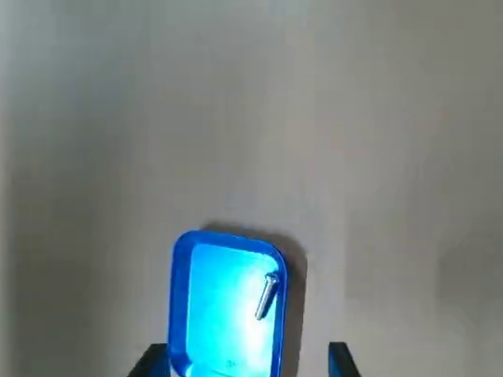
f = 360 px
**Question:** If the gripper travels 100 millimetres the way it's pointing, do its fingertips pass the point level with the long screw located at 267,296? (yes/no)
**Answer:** Yes.

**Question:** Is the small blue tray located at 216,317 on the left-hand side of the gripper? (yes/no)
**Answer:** Yes.

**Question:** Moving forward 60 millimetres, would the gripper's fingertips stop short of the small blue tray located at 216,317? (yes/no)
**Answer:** Yes.

